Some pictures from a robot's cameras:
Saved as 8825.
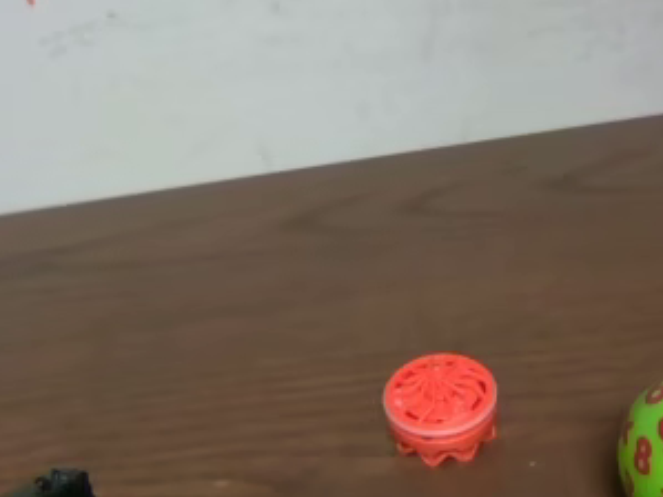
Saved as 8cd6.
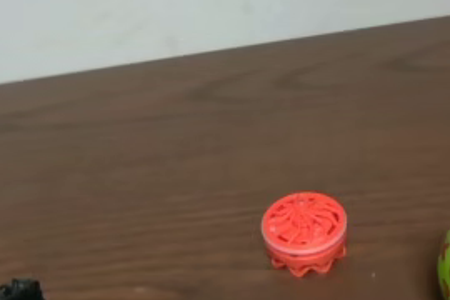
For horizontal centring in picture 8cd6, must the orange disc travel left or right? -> Left.
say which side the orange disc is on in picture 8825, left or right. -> Right.
